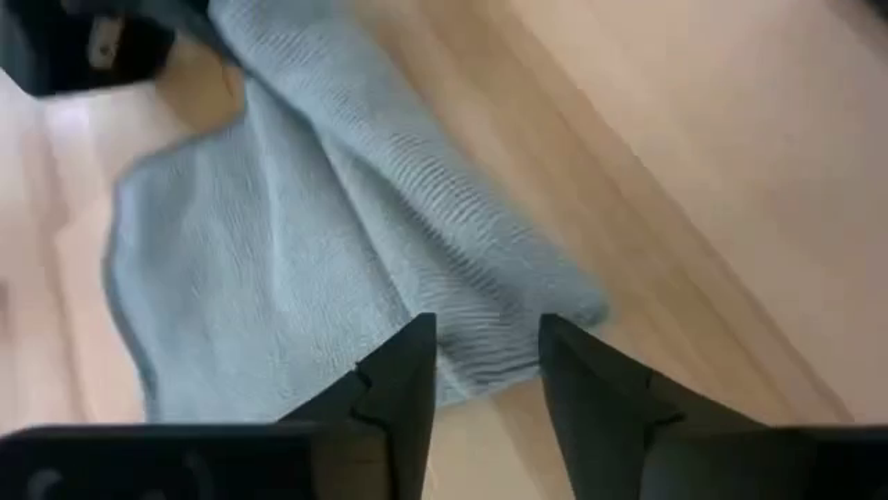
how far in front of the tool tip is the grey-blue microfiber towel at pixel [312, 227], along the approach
approximately 0.063 meters

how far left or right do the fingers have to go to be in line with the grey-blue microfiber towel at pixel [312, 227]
0.060 meters to the left

